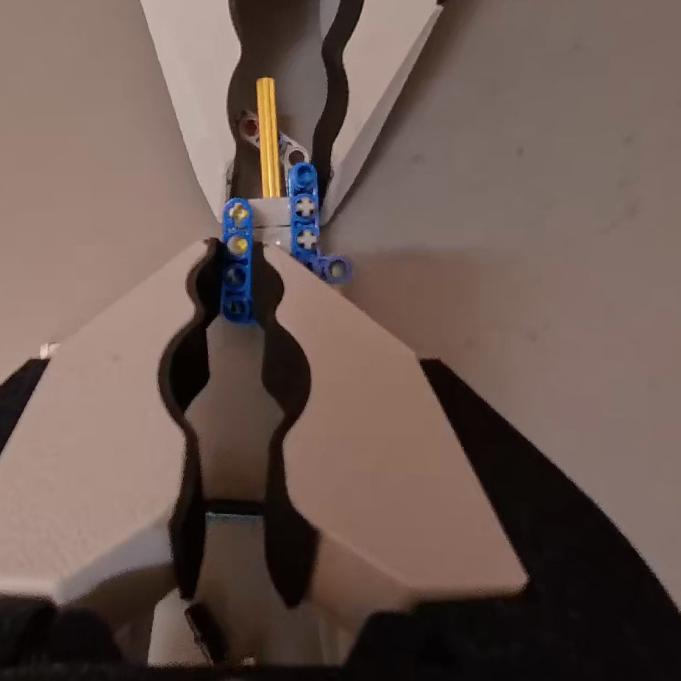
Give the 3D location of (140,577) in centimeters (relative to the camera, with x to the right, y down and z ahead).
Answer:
(-2.3, 2.7, 6.6)

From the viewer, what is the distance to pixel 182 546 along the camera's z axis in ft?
0.233

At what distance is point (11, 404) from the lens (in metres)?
0.081

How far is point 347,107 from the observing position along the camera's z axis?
0.504ft

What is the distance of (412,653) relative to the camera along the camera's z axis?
0.203ft

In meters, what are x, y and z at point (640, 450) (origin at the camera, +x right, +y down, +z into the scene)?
(0.085, 0.032, 0.196)

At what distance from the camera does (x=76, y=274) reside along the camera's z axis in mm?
170

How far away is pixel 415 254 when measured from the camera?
191mm

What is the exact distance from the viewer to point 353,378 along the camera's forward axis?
0.096m

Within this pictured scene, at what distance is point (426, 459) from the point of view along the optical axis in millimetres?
84

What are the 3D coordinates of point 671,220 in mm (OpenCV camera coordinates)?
(102, -39, 209)

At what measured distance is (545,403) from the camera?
19.3 cm
